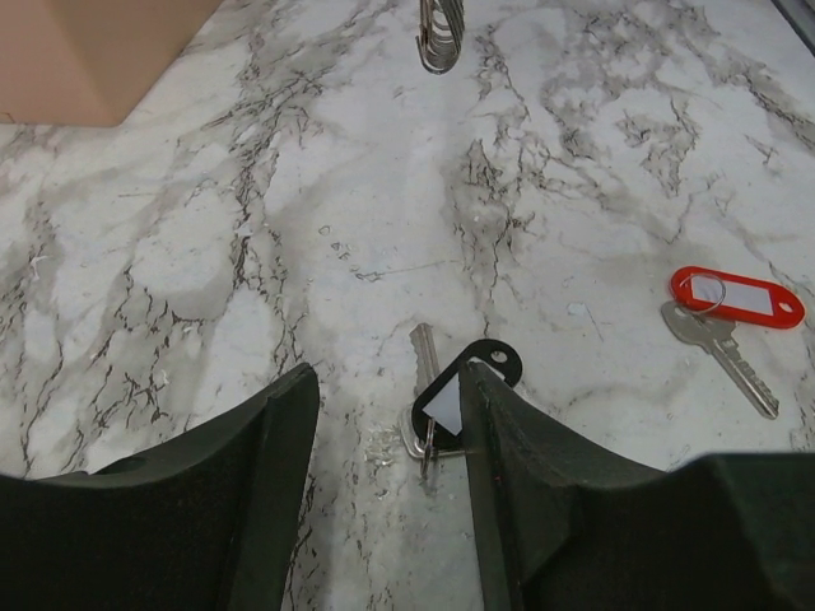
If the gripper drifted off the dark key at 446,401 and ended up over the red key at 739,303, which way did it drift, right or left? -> right
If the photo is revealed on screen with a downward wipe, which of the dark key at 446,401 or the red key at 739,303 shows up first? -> the red key
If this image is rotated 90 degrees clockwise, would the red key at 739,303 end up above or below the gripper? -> below
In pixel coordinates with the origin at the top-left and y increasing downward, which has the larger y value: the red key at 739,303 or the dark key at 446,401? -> the dark key
